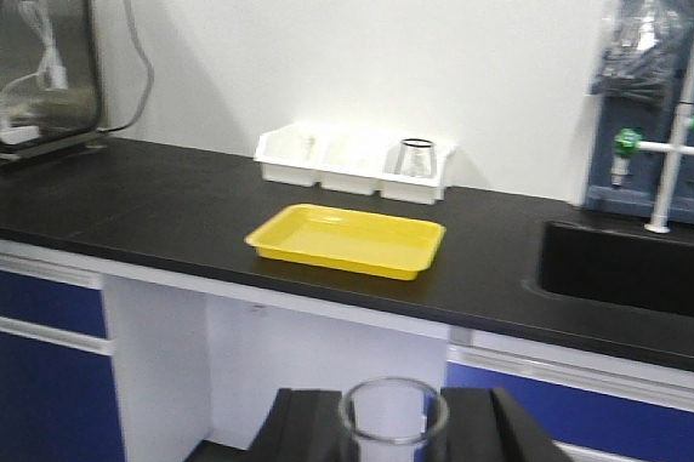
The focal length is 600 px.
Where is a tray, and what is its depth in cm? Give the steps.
Location: (370, 243)
Edge pixels: (261, 226), (434, 253)
Size in the image = sqrt((434 - 261)^2 + (253 - 226)^2) = 175 px
Real size ≈ 33.2 cm
Distance from the camera = focal length * real size / size in the image = 600 * 33.2 / 175 = 113.8 cm
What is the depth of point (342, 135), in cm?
159.5
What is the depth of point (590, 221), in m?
1.398
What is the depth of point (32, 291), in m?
1.187
